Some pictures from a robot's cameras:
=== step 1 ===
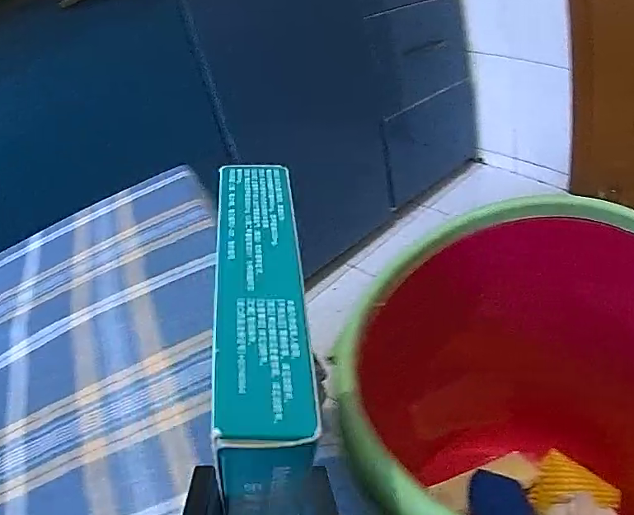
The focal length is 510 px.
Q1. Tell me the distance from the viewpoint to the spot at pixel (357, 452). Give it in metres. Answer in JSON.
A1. {"answer_m": 0.195}

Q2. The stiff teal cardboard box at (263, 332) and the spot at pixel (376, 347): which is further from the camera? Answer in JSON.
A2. {"answer": "spot at pixel (376, 347)"}

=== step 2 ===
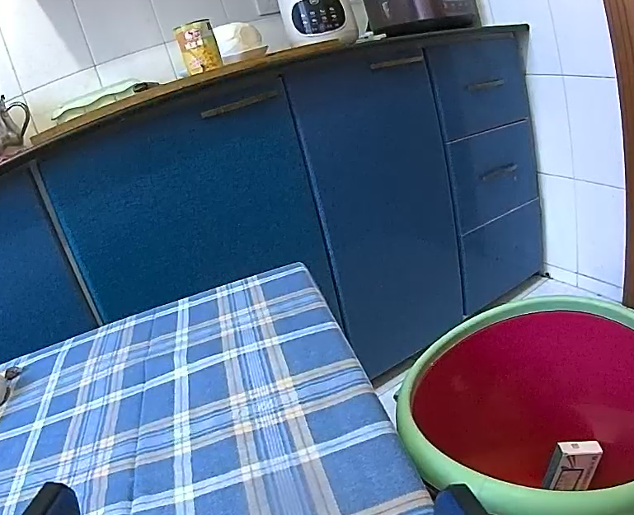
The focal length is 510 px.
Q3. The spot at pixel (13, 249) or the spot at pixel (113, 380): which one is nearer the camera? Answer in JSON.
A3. {"answer": "spot at pixel (113, 380)"}

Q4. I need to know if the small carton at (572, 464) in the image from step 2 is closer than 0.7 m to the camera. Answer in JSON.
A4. {"answer": true}

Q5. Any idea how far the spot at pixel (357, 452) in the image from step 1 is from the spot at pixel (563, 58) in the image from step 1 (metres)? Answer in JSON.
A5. {"answer_m": 1.210}

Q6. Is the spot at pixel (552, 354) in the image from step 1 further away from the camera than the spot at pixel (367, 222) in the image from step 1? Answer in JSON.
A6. {"answer": false}

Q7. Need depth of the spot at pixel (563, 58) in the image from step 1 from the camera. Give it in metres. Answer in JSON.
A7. {"answer_m": 1.075}

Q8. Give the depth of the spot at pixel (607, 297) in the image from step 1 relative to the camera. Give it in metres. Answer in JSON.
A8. {"answer_m": 0.314}

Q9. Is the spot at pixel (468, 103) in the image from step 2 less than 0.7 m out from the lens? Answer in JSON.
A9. {"answer": false}

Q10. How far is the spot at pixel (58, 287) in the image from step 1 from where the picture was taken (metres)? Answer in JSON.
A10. {"answer_m": 0.323}

